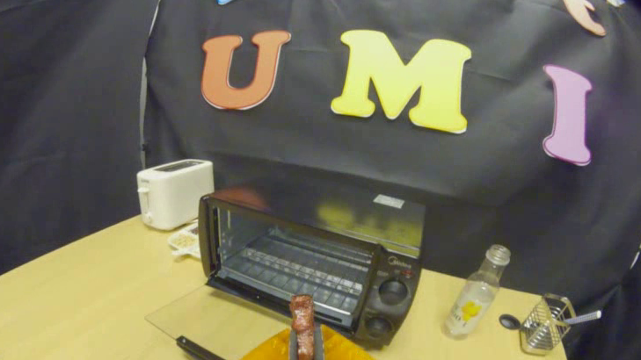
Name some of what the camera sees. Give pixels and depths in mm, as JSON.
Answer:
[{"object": "open oven", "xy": [312, 268], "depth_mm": 528}, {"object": "food", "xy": [302, 322], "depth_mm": 127}]

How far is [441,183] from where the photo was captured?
0.675m

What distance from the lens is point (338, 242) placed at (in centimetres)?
35.5

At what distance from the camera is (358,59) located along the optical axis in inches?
26.93

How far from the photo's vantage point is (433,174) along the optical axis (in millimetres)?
678

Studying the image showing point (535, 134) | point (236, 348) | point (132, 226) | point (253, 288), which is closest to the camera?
point (236, 348)

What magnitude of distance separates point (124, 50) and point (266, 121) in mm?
646

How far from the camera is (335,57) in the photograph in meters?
0.701

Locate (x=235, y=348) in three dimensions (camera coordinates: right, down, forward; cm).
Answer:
(-12.3, 27.6, 33.0)

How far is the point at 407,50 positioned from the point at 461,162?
34.9 centimetres

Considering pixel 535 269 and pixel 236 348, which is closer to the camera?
pixel 236 348

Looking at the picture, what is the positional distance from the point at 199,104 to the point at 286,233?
0.570 meters

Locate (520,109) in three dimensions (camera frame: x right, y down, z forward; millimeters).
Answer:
(514, -230, 573)

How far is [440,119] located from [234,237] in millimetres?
567

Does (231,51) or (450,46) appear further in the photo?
(231,51)

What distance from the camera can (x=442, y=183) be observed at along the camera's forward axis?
0.674 meters

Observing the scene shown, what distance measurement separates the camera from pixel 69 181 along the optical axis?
0.706m

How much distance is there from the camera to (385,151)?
0.708m
